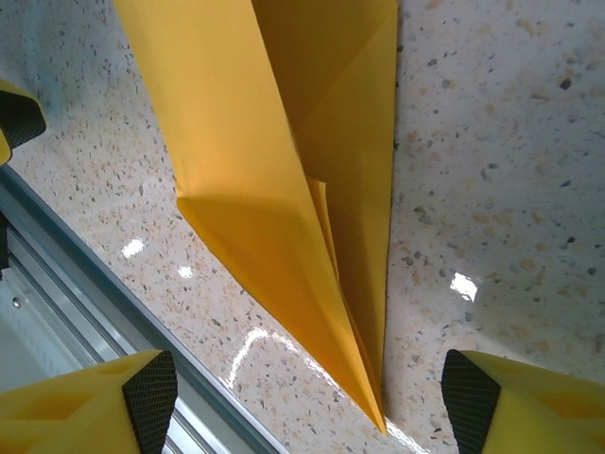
Given point (291, 72) and point (210, 333), return the one farther from the camera.
It would be point (210, 333).
Figure out whether point (544, 226) or point (434, 361) is nearer the camera.
That's point (544, 226).
Can you tell me which is farther away, point (289, 30) or point (244, 288)?
I'd go with point (244, 288).
Distance of point (78, 288) from the lens?
About 0.249 m from the camera.
